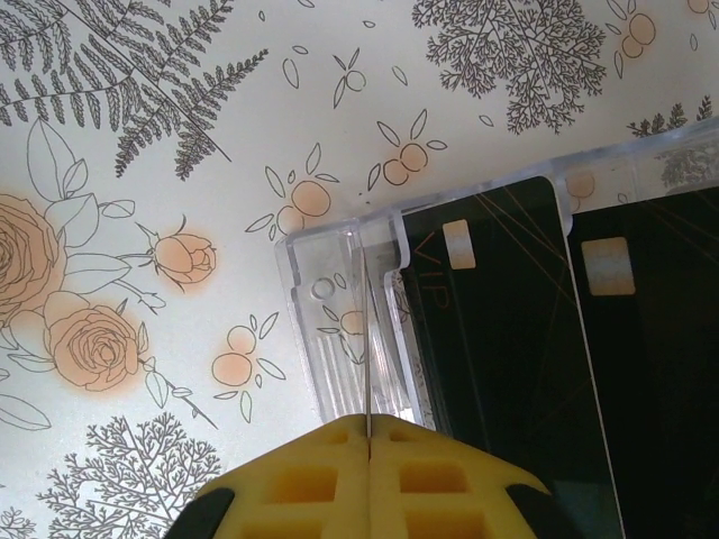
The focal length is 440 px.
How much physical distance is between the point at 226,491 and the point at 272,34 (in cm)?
13.3

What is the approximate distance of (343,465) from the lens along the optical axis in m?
0.070

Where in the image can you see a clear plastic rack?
(326, 337)

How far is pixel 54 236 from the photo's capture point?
0.443 ft

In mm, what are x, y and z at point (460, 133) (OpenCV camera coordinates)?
(33, -46, 149)

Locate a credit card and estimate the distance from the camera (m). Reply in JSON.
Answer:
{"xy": [500, 337], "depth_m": 0.093}

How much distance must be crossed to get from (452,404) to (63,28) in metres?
0.159

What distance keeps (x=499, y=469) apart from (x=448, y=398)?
0.143 feet

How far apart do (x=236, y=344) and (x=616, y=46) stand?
168mm

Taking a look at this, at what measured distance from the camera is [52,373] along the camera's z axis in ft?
0.447

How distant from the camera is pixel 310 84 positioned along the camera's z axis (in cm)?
14.3

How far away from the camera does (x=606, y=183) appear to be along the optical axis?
0.498ft

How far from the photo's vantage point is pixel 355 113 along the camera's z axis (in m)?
0.145

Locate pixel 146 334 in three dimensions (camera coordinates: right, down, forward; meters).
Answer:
(-0.069, 0.021, 0.139)

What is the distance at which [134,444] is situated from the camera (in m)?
0.140

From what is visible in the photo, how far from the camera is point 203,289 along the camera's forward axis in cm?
14.1
